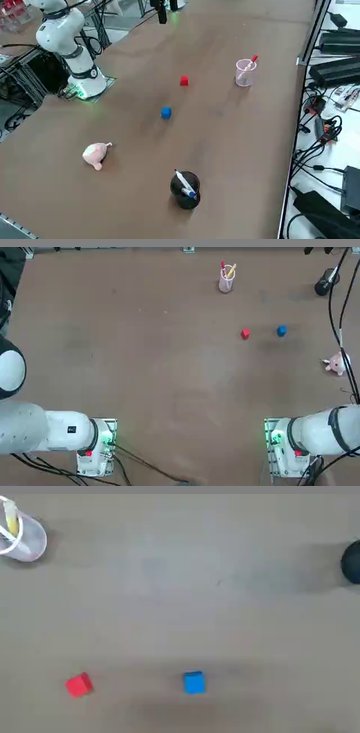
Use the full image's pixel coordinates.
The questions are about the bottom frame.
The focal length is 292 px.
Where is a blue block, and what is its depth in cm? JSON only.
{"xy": [193, 682], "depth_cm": 55.3}
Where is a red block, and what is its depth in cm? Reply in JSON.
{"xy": [78, 684], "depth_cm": 55.6}
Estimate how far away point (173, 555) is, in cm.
54.9
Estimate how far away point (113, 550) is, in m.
0.55
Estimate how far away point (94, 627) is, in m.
0.57
